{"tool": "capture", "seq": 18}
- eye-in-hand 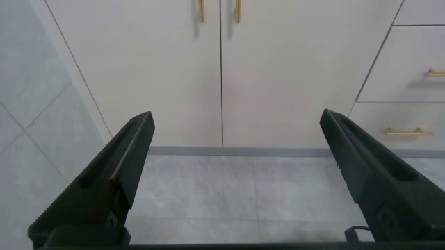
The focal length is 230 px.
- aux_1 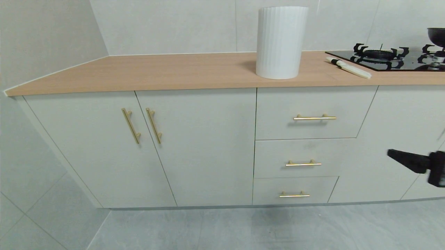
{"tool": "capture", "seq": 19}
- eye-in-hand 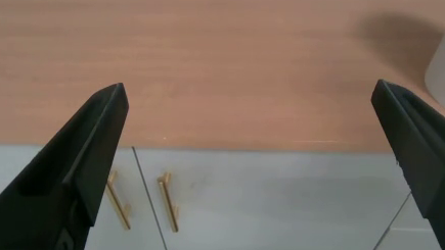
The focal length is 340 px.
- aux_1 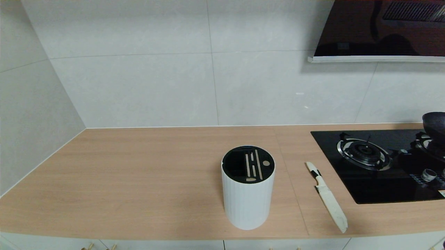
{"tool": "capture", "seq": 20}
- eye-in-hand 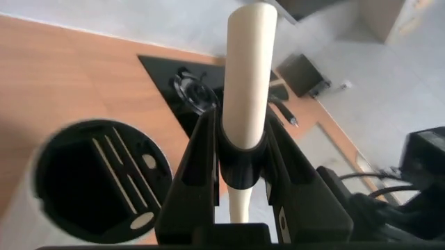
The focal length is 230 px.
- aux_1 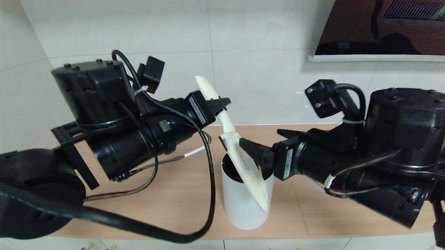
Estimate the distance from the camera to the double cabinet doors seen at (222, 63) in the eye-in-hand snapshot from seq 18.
627 millimetres.

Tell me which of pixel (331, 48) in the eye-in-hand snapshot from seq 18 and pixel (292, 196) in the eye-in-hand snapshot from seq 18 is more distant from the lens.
Pixel (292, 196) in the eye-in-hand snapshot from seq 18.

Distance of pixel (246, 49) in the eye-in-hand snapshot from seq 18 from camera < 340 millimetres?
No.

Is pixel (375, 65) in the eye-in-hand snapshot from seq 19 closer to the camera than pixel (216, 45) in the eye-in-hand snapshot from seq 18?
Yes.

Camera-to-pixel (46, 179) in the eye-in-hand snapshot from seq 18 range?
577 millimetres.

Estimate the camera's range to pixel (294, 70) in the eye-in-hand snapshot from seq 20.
1460 millimetres.

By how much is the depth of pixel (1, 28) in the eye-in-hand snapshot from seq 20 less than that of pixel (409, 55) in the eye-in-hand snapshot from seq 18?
206 millimetres.

